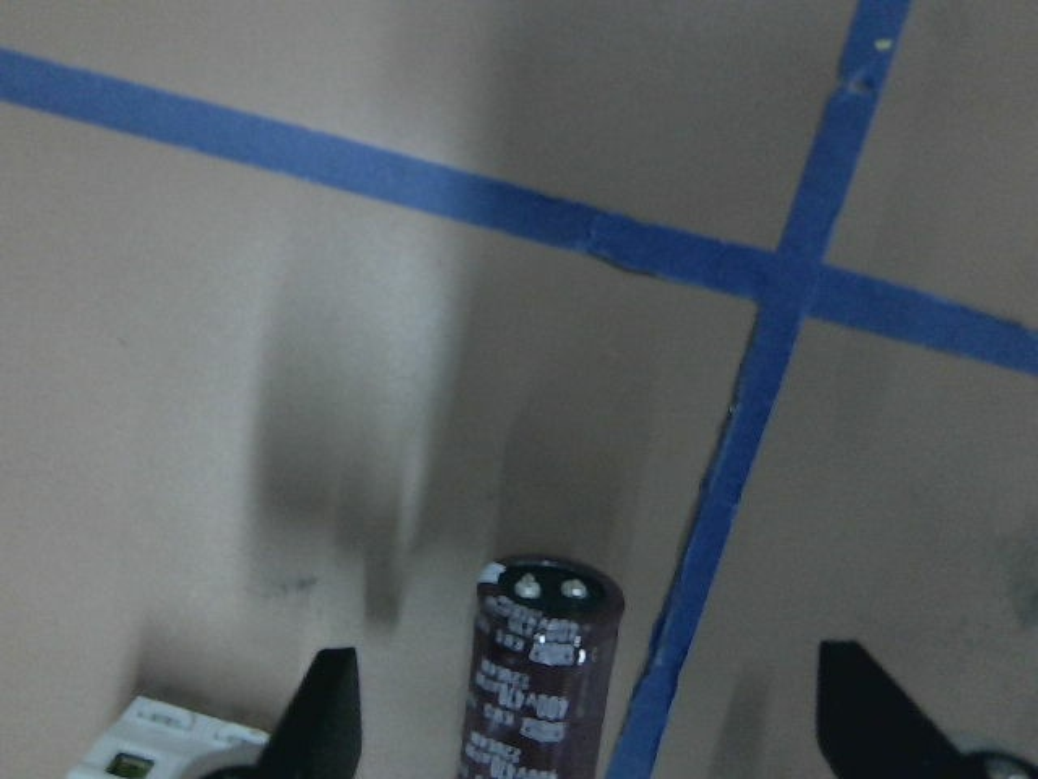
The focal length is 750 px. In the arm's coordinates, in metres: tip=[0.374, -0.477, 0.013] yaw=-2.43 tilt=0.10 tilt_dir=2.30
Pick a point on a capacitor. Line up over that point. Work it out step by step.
Capacitor: pixel (544, 672)
Going straight down, the gripper lands at: (581, 661)
Gap right in the image ≈ -0.009 m
Gap up in the image ≈ 0.009 m
Image right, in the arm's axes = (cos(yaw), sin(yaw)) = (cos(-2.43), sin(-2.43)) = (-0.757, -0.653)
Image up, in the arm's axes = (-sin(yaw), cos(yaw)) = (0.653, -0.757)
Move = gap right × image right + gap up × image up = -0.009 × (-0.757, -0.653) + 0.009 × (0.653, -0.757) = (0.013, -0.001) m
Target = tip + move = (0.374, -0.477) + (0.013, -0.001) = (0.387, -0.478) m
Length of the move = √(0.013² + (-0.001)²) = 0.013 m
Lined up before the move (within 0.02 m)? 0.013 < 0.02, so yes
